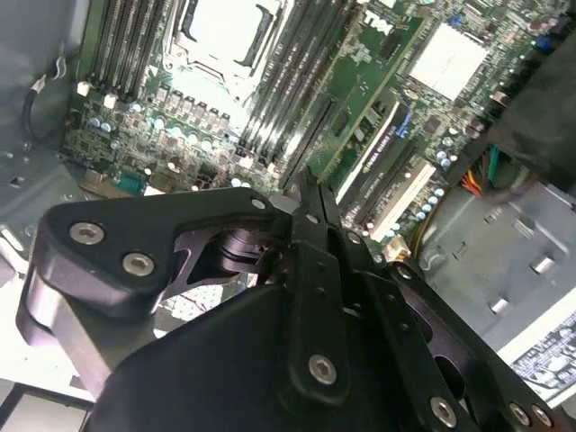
### Give the depth of the spot at <364, 340> relative to the camera. Round it.
9cm.

### How far is the spot at <224, 338> from where the picture was taken? Round it.
7cm.

### What is the distance between the spot at <181, 286> and the spot at <72, 292>, measured point to point? Round it.
3cm.

### What depth does the camera see the spot at <316, 131> at? Round it.
30cm.

